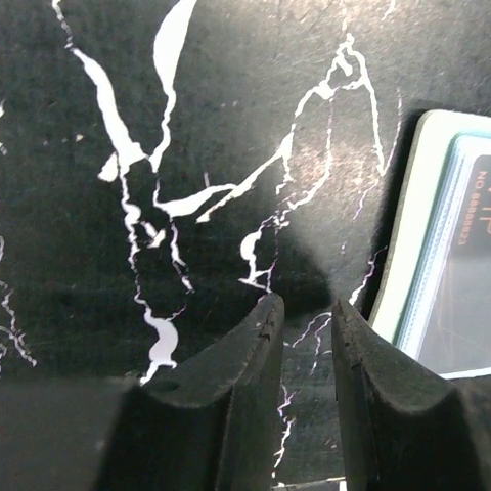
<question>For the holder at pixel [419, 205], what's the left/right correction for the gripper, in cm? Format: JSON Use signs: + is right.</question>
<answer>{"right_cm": 3.7}</answer>
